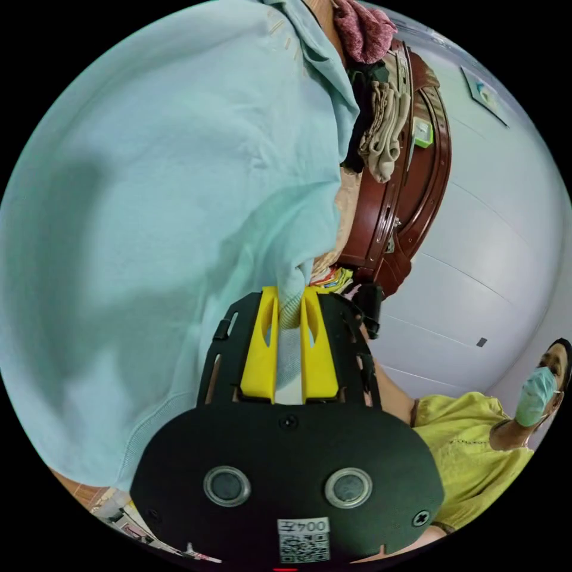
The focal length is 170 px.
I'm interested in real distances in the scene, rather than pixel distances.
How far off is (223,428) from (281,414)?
0.02 metres

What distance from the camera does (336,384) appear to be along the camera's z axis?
0.209 ft

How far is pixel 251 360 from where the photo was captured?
73 mm

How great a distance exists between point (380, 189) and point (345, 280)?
22.06 inches

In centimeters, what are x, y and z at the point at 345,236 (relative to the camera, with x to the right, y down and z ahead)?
(30.5, -29.2, 83.2)

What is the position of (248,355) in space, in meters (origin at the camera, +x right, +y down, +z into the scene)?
(-0.019, 0.030, 0.075)

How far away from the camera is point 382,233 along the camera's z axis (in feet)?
2.82

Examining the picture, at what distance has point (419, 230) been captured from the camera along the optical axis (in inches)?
33.02

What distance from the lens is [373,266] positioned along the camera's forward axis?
3.136ft

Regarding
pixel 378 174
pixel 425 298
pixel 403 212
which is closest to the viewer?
pixel 378 174

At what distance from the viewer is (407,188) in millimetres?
758

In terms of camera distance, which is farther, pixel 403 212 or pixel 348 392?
pixel 403 212

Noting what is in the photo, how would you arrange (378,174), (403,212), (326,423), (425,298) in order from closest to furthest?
(326,423), (378,174), (403,212), (425,298)

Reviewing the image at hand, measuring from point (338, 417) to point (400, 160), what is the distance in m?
1.14

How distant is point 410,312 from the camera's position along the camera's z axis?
1.29 metres

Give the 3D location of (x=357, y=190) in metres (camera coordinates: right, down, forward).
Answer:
(0.362, -0.518, 0.732)

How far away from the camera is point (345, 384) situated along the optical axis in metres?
0.06

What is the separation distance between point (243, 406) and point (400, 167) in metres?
1.14

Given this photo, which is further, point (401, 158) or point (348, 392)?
point (401, 158)

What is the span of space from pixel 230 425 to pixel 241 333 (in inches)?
1.84

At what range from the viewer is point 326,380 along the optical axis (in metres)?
0.07
